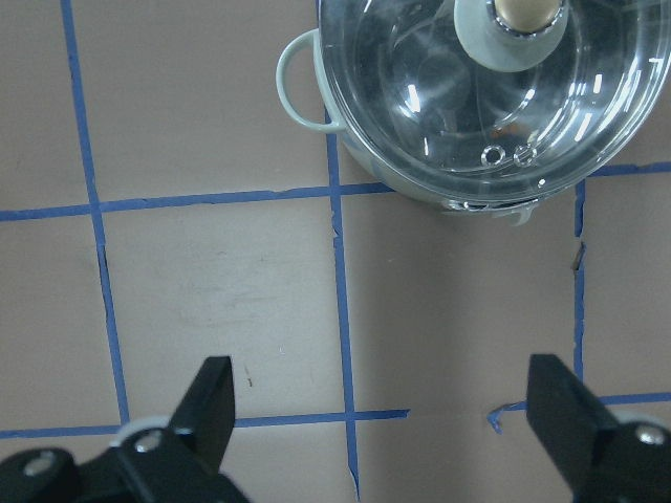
How far is the pot seen at x=472, y=94 beyond where the jaws currently end, along the gripper axis? Round it. Tell me briefly. -> The pot seen at x=472, y=94: 0.29 metres.
Does reaching the pot seen at x=472, y=94 mean moving the hand left or right? Tell me briefly. -> I'm going with right.
in gripper-cam coordinates, is the pot seen at x=472, y=94 an up move or a down move? Tell me briefly. -> Up, in the camera frame.
